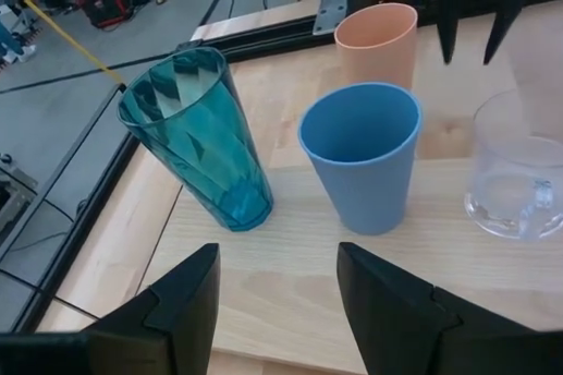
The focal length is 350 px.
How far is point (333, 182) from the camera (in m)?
0.25
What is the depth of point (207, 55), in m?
0.28
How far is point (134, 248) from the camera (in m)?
0.46
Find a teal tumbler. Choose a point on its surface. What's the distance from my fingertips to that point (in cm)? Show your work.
Where the fingertips would meet: pixel (280, 261), depth ≈ 11.0 cm
Teal tumbler: pixel (215, 146), depth ≈ 26.3 cm
Ahead = object depth − fingertip depth = 26.3 − 11.0 = 15.3 cm
Right of the fingertips ≈ -3.5 cm
Down from the fingertips ≈ -5.9 cm
Straight-line distance = √(ahead² + right² + down²) = √(15.3² + (-3.5)² + (-5.9)²) = 16.8 cm
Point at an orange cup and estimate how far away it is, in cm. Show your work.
Location: (377, 32)
Edges: (336, 40), (415, 47)
Apparent size = √((415 − 336)² + (47 − 40)²) = 79 px
True size ≈ 7.8 cm
Depth = focal length × true size ÷ apparent size = 350 × 7.8 ÷ 79 = 34.6 cm
